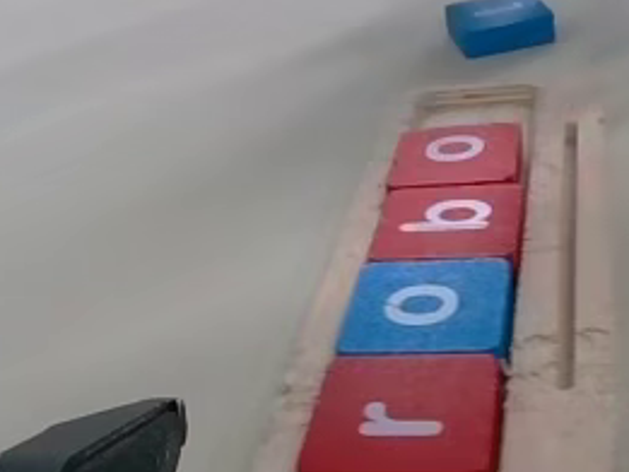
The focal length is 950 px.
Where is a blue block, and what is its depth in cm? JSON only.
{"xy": [413, 307], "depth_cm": 17.9}
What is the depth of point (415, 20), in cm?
33.4
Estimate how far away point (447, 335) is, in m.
0.170
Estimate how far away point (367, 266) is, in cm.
19.4
